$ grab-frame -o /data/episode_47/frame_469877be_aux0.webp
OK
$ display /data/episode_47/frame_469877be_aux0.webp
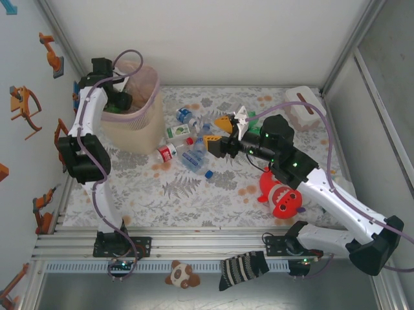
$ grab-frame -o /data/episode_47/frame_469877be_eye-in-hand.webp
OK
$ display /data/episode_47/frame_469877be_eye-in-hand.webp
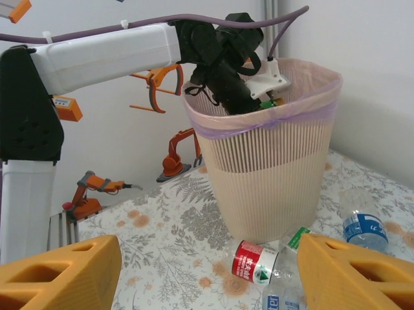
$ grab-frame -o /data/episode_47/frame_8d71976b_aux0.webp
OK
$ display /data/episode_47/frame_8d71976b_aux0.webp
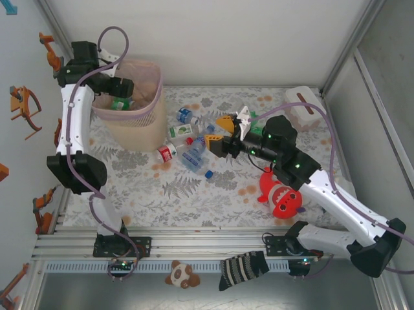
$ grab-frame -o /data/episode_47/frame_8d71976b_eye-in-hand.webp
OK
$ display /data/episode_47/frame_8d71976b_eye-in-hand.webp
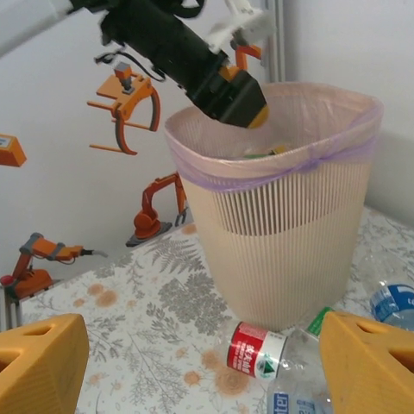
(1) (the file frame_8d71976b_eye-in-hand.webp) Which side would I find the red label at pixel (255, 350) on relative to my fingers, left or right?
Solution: right
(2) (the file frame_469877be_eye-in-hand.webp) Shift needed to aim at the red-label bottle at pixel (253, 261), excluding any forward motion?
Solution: right 75 millimeters, then down 271 millimeters
